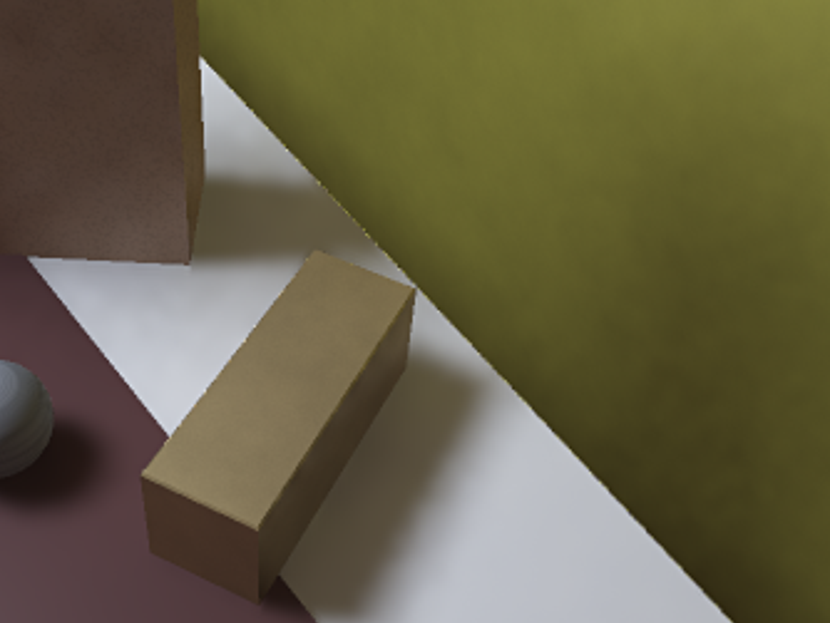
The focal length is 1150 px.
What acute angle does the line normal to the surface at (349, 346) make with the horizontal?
approximately 90°
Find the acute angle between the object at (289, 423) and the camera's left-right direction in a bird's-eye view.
approximately 66°
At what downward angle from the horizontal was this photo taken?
approximately 47°
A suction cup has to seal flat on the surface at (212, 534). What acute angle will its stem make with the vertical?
approximately 90°
